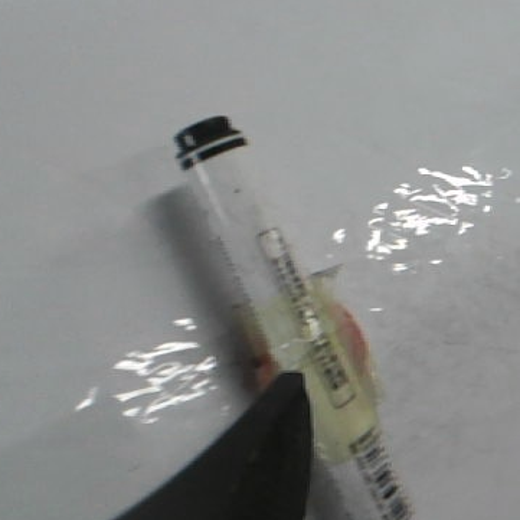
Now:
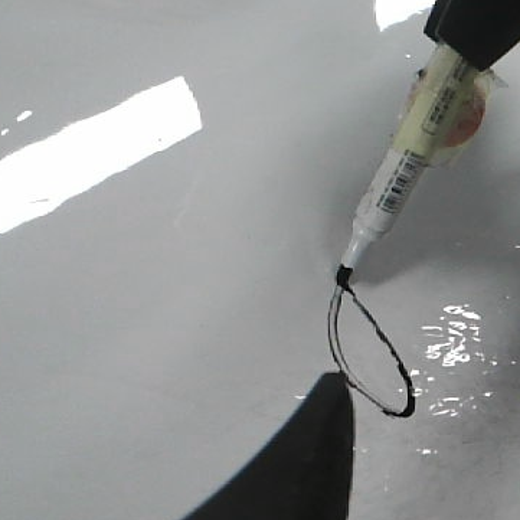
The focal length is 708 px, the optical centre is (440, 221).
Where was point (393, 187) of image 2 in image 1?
moved
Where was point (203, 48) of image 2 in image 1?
out of view
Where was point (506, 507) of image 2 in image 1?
[471, 422]
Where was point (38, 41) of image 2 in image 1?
out of view
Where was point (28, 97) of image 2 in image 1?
out of view
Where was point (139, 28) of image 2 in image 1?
out of view
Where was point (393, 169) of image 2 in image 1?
moved
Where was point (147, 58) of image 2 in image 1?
out of view
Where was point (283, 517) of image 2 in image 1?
on the gripper
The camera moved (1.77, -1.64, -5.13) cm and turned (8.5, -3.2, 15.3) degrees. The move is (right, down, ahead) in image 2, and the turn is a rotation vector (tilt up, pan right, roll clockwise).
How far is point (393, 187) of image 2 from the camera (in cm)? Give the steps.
Match in image 1: it moved, so can't triangulate
Depth by eye ≈ 25.5 cm
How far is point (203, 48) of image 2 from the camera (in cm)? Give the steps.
Match in image 1: out of view, so can't triangulate
Depth by eye ≈ 28.9 cm
